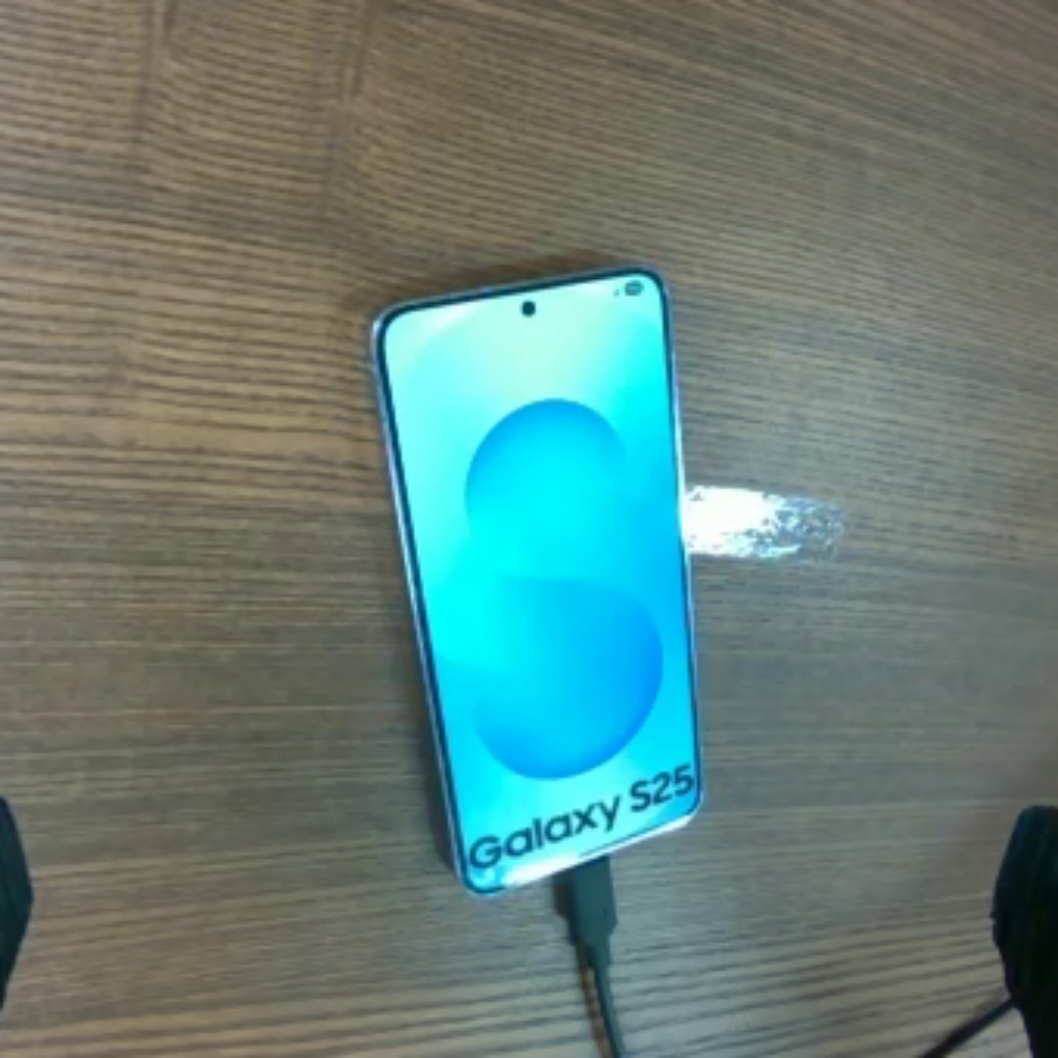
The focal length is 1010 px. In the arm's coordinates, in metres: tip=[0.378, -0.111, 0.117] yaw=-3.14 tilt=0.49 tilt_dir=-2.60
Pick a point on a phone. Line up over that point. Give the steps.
Phone: pixel (521, 371)
Spot straight below the gripper: (259, 537)
Gap right in the picture ≈ 0.055 m
Gap up in the picture ≈ 0.034 m
Picture right, in the arm's axes = (cos(yaw), sin(yaw)) = (cos(-3.14), sin(-3.14)) = (-1.000, -0.002)
Picture up, in the arm's axes = (-sin(yaw), cos(yaw)) = (0.002, -1.000)
Move = gap right · picture right + gap up · picture up = 0.055 · (-1.000, -0.002) + 0.034 · (0.002, -1.000) = (-0.055, -0.034) m
New position = tip + move = (0.378, -0.111) + (-0.055, -0.034) = (0.323, -0.145) m
Length of the move = √((-0.055)² + (-0.034)²) = 0.065 m
Already lined up (within 0.02 m)? 0.065 ≥ 0.02, so no
